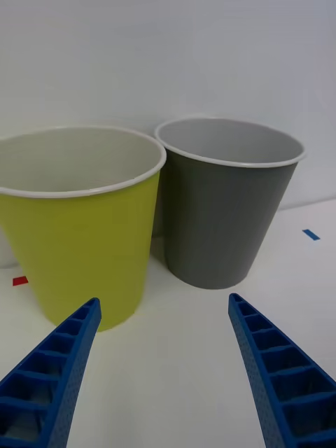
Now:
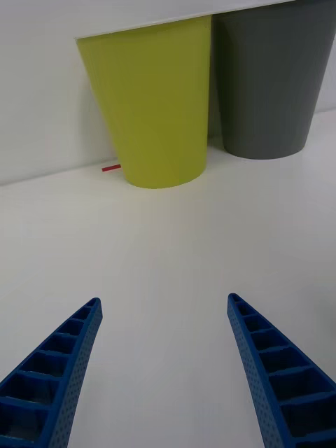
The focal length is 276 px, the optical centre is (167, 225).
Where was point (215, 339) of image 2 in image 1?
out of view
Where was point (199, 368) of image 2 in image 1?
out of view
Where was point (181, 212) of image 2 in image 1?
[109, 395]
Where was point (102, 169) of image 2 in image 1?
[13, 281]
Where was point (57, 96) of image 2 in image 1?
out of view
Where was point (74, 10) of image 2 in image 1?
out of view
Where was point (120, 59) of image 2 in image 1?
[35, 221]
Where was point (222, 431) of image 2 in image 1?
out of view
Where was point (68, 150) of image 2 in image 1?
out of view
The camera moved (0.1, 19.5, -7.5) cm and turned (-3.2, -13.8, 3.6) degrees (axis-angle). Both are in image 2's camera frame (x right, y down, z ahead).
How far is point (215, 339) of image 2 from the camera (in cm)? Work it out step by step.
In image 1: out of view, so can't triangulate
Estimated depth ~ 22.1 cm
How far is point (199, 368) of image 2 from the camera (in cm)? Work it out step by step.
In image 1: out of view, so can't triangulate
Estimated depth ~ 20.2 cm
